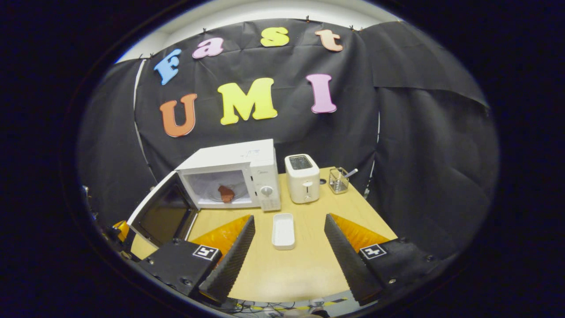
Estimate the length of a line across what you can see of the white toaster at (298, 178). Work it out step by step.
Real size ~ 12.8 cm
Edges: (287, 180), (319, 176)
Size in the image = sqrt((319 - 287)**2 + (180 - 176)**2) = 32 px
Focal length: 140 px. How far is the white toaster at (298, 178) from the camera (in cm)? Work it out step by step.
Distance from the camera = focal length * real size / size in the image = 140 * 12.8 / 32 = 56.0 cm
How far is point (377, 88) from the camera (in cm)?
68.6
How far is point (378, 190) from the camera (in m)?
0.924
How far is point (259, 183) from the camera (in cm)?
47.2
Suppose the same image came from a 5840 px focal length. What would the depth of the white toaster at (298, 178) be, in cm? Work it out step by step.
Distance from the camera = focal length * real size / size in the image = 5840 * 12.8 / 32 = 2336.0 cm
